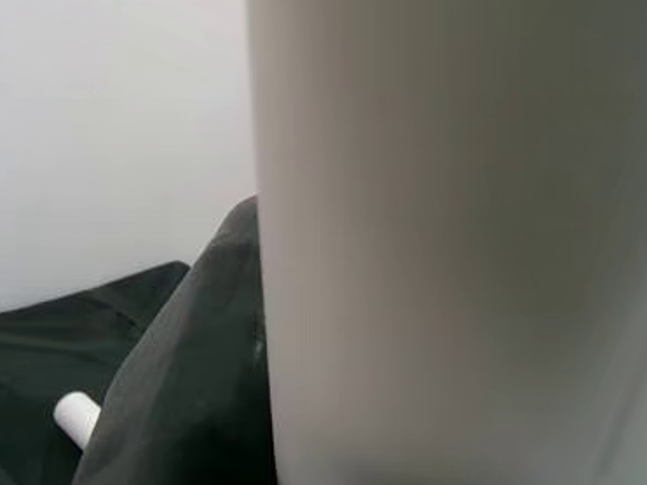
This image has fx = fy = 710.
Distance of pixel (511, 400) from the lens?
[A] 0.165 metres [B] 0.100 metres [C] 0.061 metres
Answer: [C]
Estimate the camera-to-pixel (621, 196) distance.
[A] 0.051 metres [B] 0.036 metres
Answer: [A]
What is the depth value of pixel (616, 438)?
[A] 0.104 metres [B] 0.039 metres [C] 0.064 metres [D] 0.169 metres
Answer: [C]
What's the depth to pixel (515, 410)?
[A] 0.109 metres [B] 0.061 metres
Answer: [B]
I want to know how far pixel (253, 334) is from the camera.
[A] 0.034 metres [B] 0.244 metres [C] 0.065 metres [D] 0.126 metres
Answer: [C]
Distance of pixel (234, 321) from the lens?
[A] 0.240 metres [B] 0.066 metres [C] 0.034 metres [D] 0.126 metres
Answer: [B]
